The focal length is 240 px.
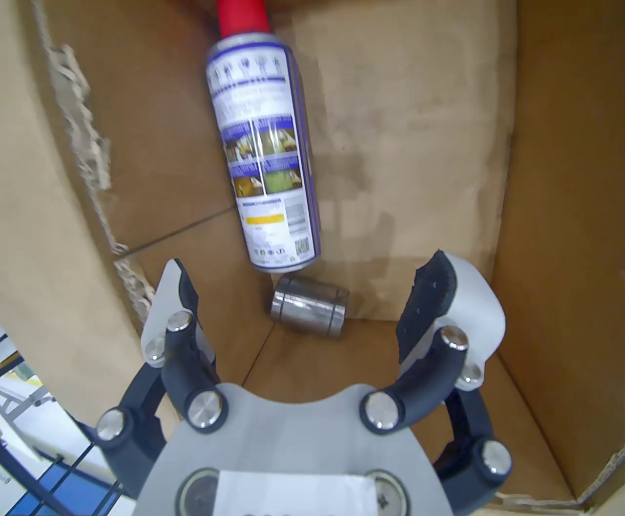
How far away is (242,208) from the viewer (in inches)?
6.99

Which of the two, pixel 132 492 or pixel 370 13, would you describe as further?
pixel 370 13

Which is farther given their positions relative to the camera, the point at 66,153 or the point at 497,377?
the point at 497,377

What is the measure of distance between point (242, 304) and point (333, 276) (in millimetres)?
96

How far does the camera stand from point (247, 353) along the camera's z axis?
21.0cm

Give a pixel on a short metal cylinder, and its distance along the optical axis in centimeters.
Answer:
(310, 311), 21.3 centimeters

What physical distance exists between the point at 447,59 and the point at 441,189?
0.10 m

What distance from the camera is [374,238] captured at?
222mm

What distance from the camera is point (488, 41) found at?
0.474 feet

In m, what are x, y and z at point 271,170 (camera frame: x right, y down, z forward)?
(-0.023, -0.055, 0.158)

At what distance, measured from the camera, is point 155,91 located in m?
0.12

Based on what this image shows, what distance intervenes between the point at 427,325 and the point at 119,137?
0.16m

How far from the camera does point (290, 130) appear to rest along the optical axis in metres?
0.15

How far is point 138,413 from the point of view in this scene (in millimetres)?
68

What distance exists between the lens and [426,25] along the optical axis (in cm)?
15.1

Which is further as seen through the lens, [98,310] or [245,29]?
[245,29]

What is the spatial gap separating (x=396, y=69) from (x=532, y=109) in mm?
97

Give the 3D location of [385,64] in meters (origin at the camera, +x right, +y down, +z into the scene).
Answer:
(0.061, -0.142, 0.167)
